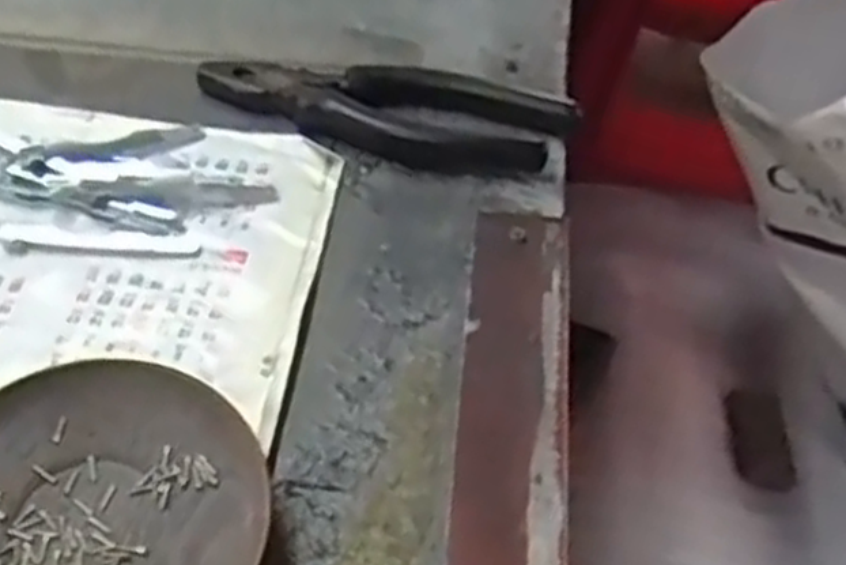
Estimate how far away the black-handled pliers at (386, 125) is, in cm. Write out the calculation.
Opposite edges: (197, 66), (569, 135)
Physical size parallel to the image plane ~ 16.7 cm
Size in the image = sqrt((569 - 197)**2 + (135 - 66)**2) = 378 px
Focal length ~ 1070 px
Distance = focal length * physical size / size in the image = 1070 * 16.7 / 378 = 47.3 cm
